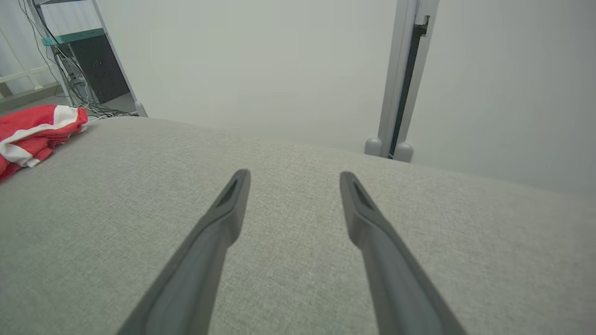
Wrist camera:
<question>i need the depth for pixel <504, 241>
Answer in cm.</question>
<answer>17.6 centimetres</answer>
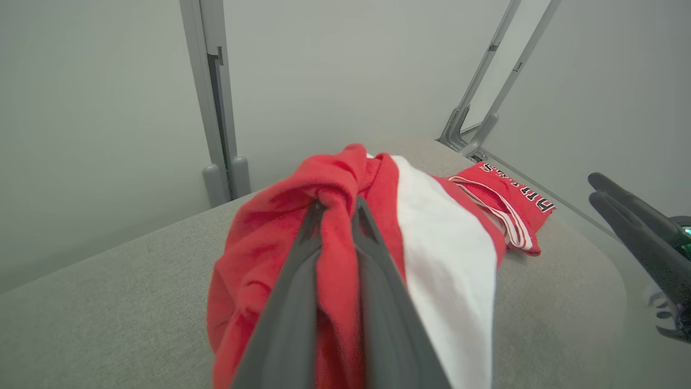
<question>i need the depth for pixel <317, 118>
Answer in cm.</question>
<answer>75.1 centimetres</answer>
